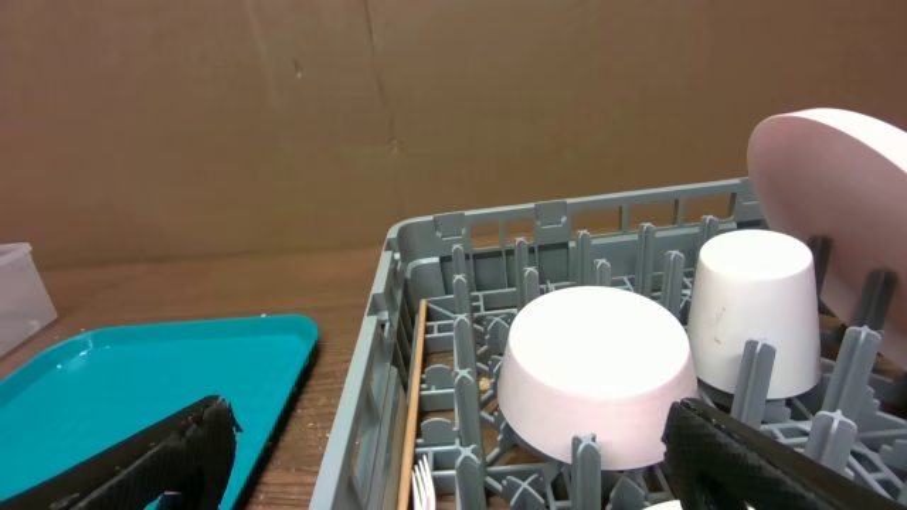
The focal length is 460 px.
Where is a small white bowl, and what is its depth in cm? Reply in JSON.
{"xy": [597, 369], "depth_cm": 23.6}
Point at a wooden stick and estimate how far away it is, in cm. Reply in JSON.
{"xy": [423, 303], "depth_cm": 45.1}
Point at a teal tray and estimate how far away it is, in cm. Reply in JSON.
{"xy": [124, 374], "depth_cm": 44.5}
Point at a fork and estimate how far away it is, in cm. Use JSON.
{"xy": [423, 486], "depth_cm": 26.5}
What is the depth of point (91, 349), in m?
0.495
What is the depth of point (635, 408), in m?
0.223
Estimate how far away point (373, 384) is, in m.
0.264
